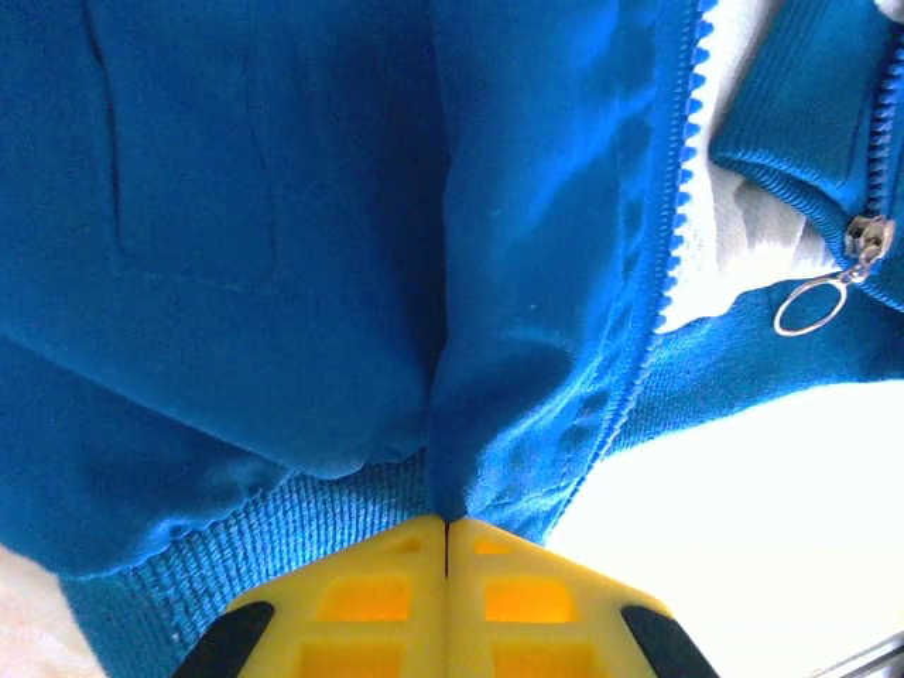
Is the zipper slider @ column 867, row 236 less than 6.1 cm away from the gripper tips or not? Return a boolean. False
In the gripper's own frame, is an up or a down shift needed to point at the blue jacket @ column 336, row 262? Up.
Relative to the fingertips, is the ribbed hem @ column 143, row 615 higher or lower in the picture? Lower.
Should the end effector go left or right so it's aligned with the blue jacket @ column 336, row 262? Left.
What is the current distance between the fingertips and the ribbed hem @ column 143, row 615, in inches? Around 2.4 in.
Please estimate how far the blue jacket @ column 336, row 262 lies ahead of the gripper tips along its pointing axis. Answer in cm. Around 2.5 cm.
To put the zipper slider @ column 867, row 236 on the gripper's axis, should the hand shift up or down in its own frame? Up.
